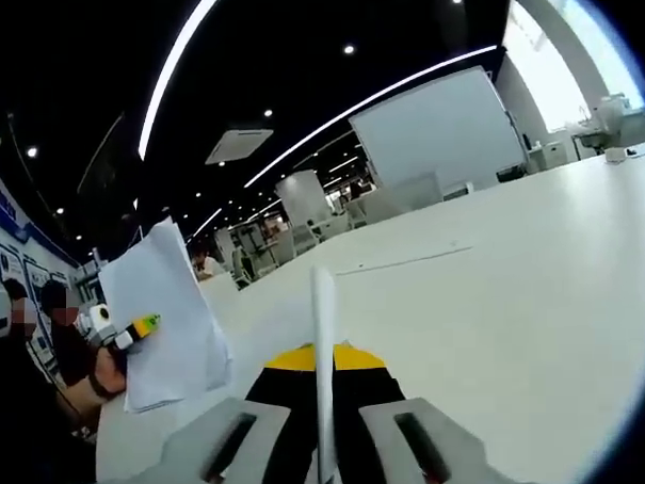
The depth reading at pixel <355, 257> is 585 mm.
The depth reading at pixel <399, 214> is 1084 mm.
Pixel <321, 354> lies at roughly 79 mm from the camera.
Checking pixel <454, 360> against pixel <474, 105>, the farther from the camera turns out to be pixel <474, 105>.
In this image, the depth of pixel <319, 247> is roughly 1085 mm.
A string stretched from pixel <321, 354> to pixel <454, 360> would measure 124 mm.
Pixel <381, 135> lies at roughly 1149 mm from the camera.
